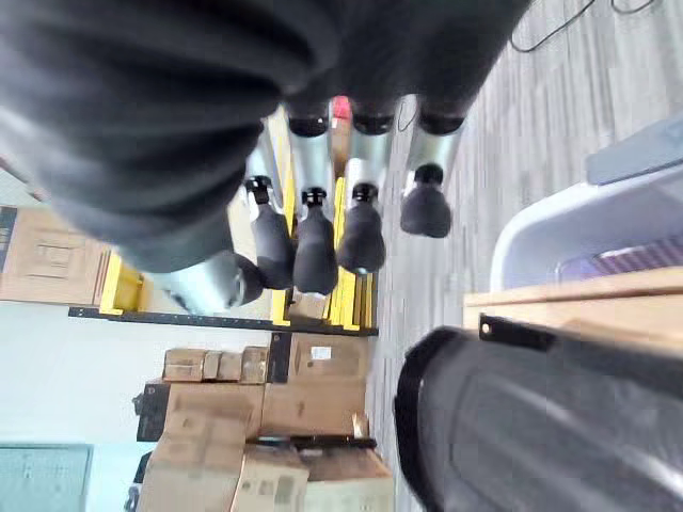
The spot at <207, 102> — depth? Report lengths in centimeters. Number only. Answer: 6.2
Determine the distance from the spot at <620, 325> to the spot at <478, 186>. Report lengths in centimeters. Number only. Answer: 109.4
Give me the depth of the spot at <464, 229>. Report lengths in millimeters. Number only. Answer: 1210
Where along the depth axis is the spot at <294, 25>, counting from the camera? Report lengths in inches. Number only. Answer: 2.5
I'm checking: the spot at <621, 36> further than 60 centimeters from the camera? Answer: yes
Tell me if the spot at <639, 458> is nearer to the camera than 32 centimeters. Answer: yes
